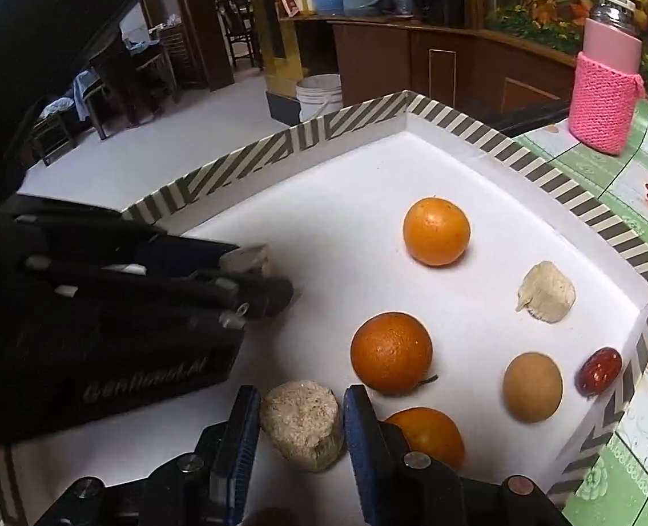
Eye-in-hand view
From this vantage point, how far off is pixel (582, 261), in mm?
173 mm.
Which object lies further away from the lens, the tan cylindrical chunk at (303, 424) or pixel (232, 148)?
Pixel (232, 148) is the farther one.
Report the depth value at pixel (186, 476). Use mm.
Estimated at 64 mm.
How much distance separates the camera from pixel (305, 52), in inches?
About 67.8 in.
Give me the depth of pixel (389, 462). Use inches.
Close to 2.9 in.
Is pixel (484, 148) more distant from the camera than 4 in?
Yes.
